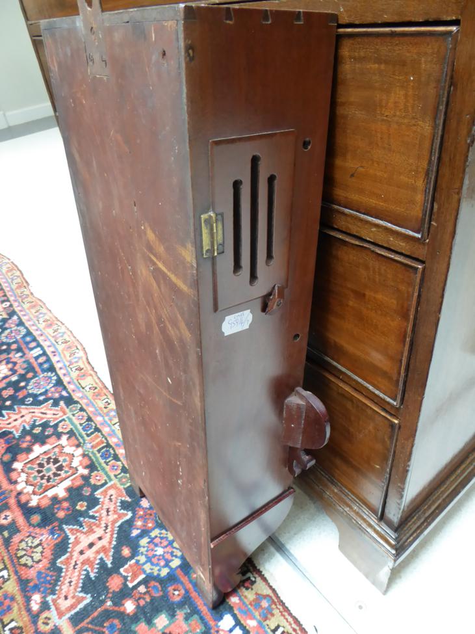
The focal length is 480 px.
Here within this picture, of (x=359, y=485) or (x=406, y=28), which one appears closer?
(x=406, y=28)

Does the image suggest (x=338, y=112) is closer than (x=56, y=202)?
Yes

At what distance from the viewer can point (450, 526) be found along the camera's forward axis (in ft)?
4.05

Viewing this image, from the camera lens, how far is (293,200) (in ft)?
2.34

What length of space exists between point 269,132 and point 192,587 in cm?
99

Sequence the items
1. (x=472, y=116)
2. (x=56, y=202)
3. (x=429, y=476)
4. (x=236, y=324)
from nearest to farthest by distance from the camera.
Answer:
(x=472, y=116) → (x=236, y=324) → (x=429, y=476) → (x=56, y=202)

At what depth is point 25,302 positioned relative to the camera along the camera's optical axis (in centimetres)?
226

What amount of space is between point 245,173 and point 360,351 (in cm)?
44

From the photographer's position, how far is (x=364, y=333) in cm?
89

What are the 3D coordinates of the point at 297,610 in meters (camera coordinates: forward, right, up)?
(1.05, 0.13, -0.65)

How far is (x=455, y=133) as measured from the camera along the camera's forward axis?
631 mm

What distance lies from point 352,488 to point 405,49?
87cm

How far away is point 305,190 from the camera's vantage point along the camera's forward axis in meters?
0.73

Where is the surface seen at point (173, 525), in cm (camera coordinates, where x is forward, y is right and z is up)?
(108, -15, -47)

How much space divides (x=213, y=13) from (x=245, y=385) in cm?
54

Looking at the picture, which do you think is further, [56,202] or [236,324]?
[56,202]

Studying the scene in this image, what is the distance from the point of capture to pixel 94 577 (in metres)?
1.12

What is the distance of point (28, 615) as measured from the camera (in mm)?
1059

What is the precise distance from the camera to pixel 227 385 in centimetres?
78

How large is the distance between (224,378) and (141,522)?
0.69m

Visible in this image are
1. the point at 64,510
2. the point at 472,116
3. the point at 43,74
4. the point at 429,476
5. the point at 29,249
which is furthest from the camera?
the point at 29,249

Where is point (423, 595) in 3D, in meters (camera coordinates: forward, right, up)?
(1.09, 0.42, -0.63)

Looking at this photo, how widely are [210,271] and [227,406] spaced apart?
0.26m
